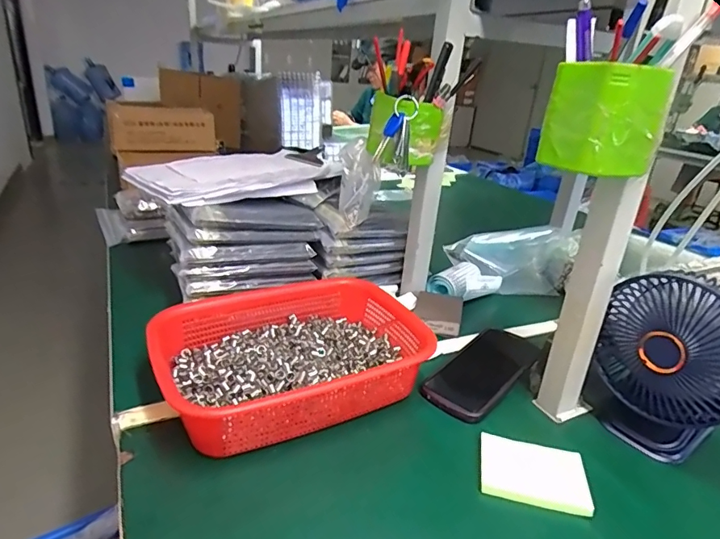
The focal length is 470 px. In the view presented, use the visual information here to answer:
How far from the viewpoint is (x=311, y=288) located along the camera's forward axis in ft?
2.06

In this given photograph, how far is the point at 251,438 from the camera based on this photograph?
0.44 meters

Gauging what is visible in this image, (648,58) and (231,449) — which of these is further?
(231,449)

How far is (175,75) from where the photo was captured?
2.15 m

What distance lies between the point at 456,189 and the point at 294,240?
115.8cm

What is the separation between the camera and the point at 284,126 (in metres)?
1.72

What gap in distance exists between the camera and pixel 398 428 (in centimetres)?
48.7

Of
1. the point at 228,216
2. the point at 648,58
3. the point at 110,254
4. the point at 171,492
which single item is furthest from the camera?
the point at 110,254

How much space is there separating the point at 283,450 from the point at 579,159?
370mm

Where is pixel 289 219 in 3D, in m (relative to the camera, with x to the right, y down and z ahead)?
(-0.105, -0.075, 0.697)

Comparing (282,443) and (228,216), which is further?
(228,216)

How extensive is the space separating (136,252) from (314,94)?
3.474ft

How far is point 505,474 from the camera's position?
43.5 cm

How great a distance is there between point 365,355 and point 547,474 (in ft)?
0.75

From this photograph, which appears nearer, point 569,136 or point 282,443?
point 569,136

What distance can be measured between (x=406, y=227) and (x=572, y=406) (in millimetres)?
357

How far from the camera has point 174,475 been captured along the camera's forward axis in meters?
0.42

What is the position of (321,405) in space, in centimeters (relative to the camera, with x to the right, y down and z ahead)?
(-3.7, 13.1, 45.3)

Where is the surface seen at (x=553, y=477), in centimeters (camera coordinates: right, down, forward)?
(17.8, 19.2, 43.4)

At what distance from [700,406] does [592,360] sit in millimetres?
101

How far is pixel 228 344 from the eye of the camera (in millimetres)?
567

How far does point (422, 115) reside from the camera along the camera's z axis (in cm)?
60.3

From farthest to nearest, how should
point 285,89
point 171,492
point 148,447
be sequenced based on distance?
1. point 285,89
2. point 148,447
3. point 171,492
